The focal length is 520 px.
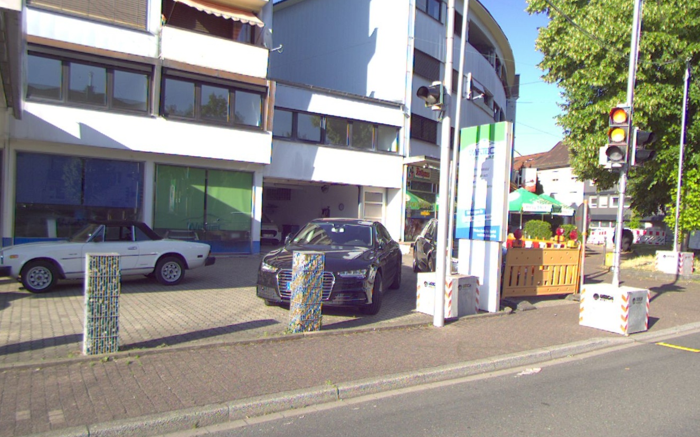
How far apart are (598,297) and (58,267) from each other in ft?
30.3

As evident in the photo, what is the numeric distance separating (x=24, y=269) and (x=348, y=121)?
16.2 metres

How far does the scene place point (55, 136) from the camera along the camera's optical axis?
14320mm

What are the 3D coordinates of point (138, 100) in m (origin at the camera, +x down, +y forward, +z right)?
(-3.65, 16.82, -6.85)

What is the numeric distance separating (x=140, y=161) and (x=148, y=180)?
0.59 m

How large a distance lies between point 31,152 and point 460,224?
12415 millimetres

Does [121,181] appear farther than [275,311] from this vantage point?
Yes

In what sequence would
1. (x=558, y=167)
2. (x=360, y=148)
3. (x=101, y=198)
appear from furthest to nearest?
(x=558, y=167), (x=360, y=148), (x=101, y=198)

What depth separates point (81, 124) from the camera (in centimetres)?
1462

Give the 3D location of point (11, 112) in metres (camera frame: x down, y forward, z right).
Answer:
(-2.70, 13.70, -8.94)

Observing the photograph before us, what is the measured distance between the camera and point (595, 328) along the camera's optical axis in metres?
7.54

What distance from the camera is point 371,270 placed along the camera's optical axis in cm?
814

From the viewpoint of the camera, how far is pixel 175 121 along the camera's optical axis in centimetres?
1595

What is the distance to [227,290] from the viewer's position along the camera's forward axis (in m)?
9.47

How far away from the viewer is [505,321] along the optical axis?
7.63 metres

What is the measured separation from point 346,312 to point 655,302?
21.8 ft

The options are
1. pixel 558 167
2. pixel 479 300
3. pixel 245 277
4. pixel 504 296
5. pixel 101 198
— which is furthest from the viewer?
pixel 558 167

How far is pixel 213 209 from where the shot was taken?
17495 millimetres

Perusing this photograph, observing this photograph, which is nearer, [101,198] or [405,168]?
[101,198]

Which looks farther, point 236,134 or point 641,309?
point 236,134

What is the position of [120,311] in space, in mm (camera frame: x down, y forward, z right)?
(1279, 7381, -3280)

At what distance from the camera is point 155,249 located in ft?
33.9

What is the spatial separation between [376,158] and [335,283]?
13.9 meters
